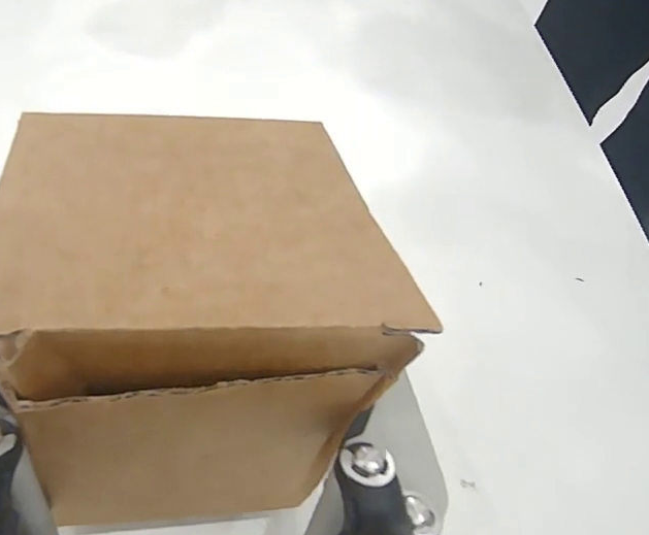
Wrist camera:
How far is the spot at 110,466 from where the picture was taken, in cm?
9.4
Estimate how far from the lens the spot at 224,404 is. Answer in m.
0.089
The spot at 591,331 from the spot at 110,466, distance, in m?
0.228
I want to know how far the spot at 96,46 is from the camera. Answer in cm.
27.5
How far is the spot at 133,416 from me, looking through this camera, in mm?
83
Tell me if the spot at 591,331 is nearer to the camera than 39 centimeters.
Yep
